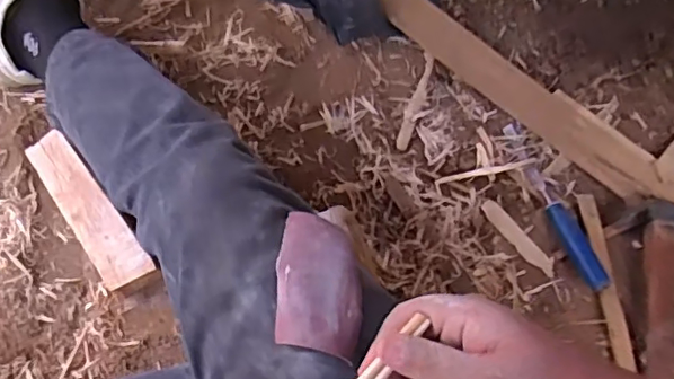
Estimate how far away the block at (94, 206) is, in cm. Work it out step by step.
Endpoints: (37, 141), (137, 286)
Actual size ≈ 20.8 cm
Size in pixels = √((137 - 37)² + (286 - 141)²) = 176 px
Focal length ≈ 640 px
Depth = focal length · actual size / size in pixels = 640 · 20.8 / 176 = 75.6 cm
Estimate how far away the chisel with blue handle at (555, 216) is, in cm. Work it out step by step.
Endpoints: (506, 125), (603, 290)
Actual size ≈ 21.9 cm
Size in pixels = √((603 - 506)² + (290 - 125)²) = 191 px
Depth = focal length · actual size / size in pixels = 640 · 21.9 / 191 = 73.4 cm
